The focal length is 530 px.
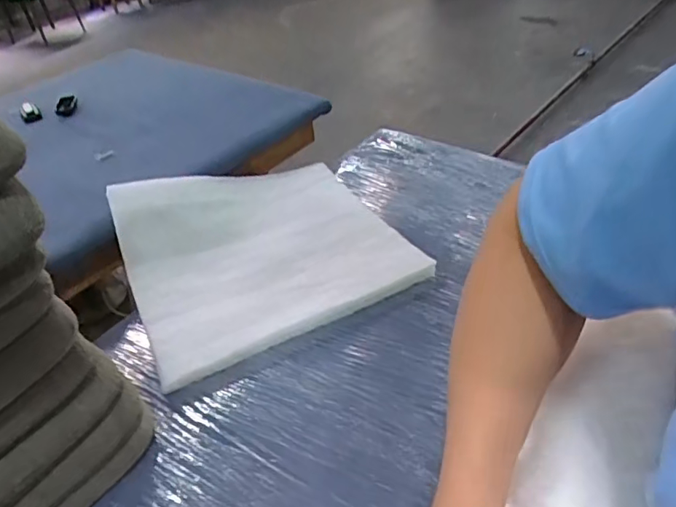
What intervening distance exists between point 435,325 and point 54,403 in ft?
2.068

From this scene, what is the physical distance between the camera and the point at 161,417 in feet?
2.888

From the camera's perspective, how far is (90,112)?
5.480 ft

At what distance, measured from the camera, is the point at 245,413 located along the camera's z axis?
87.9cm

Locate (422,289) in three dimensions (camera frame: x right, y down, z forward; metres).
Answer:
(0.168, 0.072, 1.059)

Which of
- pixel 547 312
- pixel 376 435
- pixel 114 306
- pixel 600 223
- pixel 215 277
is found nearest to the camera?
pixel 600 223

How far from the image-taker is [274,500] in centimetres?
75.8

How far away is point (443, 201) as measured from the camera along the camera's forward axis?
1.273 metres

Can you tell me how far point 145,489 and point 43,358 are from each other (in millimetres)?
274

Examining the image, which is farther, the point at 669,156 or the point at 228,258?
the point at 228,258

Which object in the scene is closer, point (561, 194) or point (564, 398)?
point (561, 194)

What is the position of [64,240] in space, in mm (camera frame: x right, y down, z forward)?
(-587, -27, 1139)

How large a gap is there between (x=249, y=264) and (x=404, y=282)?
1.069ft

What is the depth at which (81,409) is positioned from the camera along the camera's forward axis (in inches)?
27.98

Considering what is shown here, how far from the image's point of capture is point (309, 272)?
1.069m

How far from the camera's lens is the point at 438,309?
3.376ft

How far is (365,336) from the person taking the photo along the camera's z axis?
0.992 m

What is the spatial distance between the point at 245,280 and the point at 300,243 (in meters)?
0.143

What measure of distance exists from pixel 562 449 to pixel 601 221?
6.29 inches

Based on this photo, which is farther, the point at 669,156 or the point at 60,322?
the point at 60,322

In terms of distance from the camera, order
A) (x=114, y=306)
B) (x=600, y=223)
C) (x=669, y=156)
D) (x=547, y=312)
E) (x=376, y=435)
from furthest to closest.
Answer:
(x=114, y=306) → (x=376, y=435) → (x=547, y=312) → (x=600, y=223) → (x=669, y=156)

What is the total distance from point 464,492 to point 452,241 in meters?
0.863

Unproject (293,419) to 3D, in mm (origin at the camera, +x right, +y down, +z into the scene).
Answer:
(-71, 268, 856)
